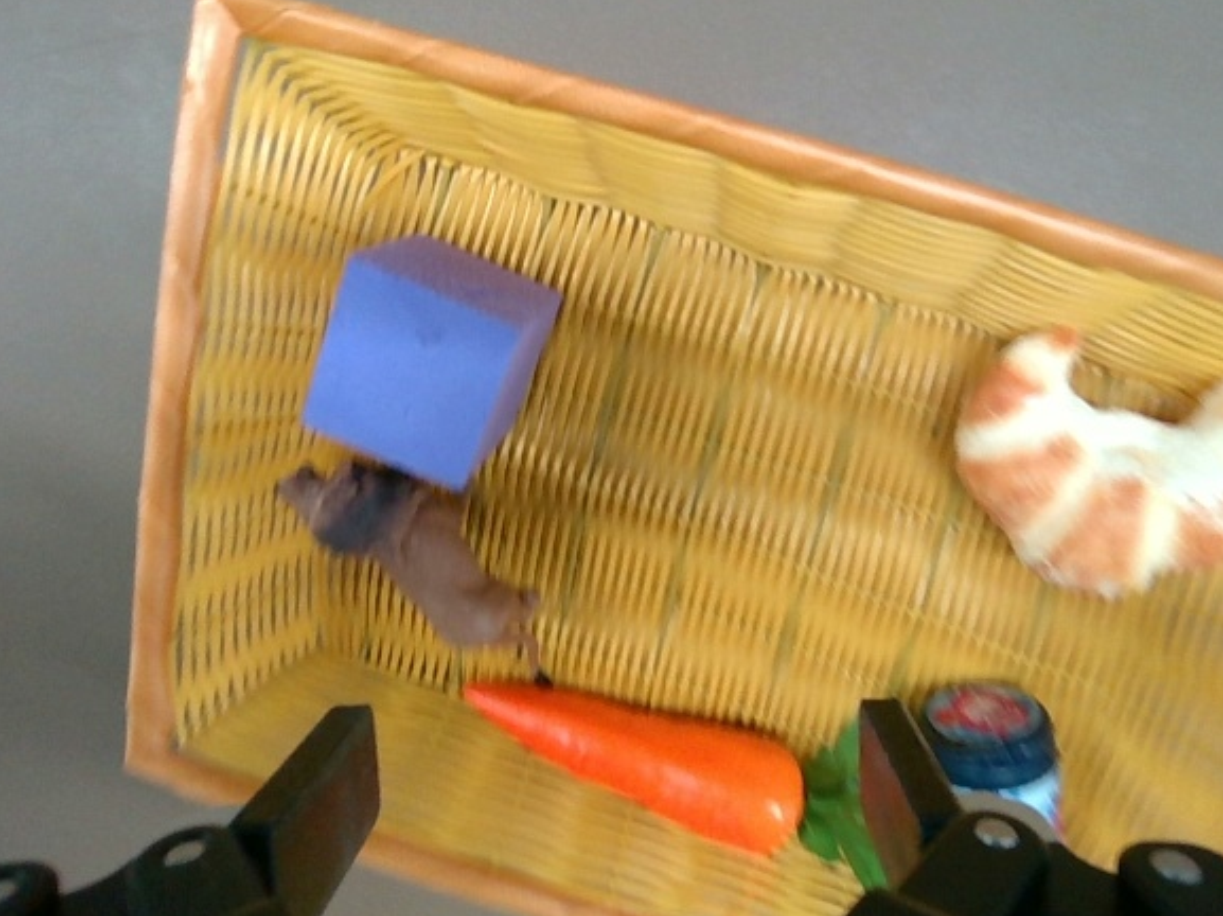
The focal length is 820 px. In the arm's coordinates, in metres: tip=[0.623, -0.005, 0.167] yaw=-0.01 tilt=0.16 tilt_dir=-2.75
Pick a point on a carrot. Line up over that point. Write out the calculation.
Carrot: at (723, 781)
Spot straight below the gripper: (706, 491)
Gap right in the picture ≈ 0.010 m
Gap up in the picture ≈ -0.107 m
Picture right, in the arm's axes = (cos(yaw), sin(yaw)) = (cos(-0.01), sin(-0.01)) = (1.000, -0.010)
Picture up, in the arm's axes = (-sin(yaw), cos(yaw)) = (0.010, 1.000)
Move = gap right × picture right + gap up × picture up = 0.010 × (1.000, -0.010) + (-0.107) × (0.010, 1.000) = (0.009, -0.107) m
Goal = tip + move = (0.623, -0.005) + (0.009, -0.107) = (0.632, -0.112) m
Length of the move = √(0.009² + (-0.107)²) = 0.107 m
Already lined up (within 0.02 m)? 0.107 ≥ 0.02, so no
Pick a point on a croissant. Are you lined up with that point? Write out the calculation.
Croissant: at (1109, 501)
Spot straight below the gripper: (706, 491)
Gap right in the picture ≈ 0.133 m
Gap up in the picture ≈ 0.013 m
Picture right, in the arm's axes = (cos(yaw), sin(yaw)) = (cos(-0.01), sin(-0.01)) = (1.000, -0.010)
Picture up, in the arm's axes = (-sin(yaw), cos(yaw)) = (0.010, 1.000)
Move = gap right × picture right + gap up × picture up = 0.133 × (1.000, -0.010) + 0.013 × (0.010, 1.000) = (0.133, 0.012) m
Goal = tip + move = (0.623, -0.005) + (0.133, 0.012) = (0.756, 0.007) m
Length of the move = √(0.133² + 0.012²) = 0.134 m
Lined up (within 0.02 m)? 0.134 ≥ 0.02, so no
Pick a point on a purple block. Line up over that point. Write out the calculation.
Purple block: at (437, 336)
Spot straight below the gripper: (706, 491)
Gap right in the picture ≈ -0.079 m
Gap up in the picture ≈ 0.066 m
Picture right, in the arm's axes = (cos(yaw), sin(yaw)) = (cos(-0.01), sin(-0.01)) = (1.000, -0.010)
Picture up, in the arm's axes = (-sin(yaw), cos(yaw)) = (0.010, 1.000)
Move = gap right × picture right + gap up × picture up = -0.079 × (1.000, -0.010) + 0.066 × (0.010, 1.000) = (-0.078, 0.067) m
Goal = tip + move = (0.623, -0.005) + (-0.078, 0.067) = (0.545, 0.062) m
Length of the move = √((-0.078)² + 0.067²) = 0.103 m
Already lined up (within 0.02 m)? 0.103 ≥ 0.02, so no
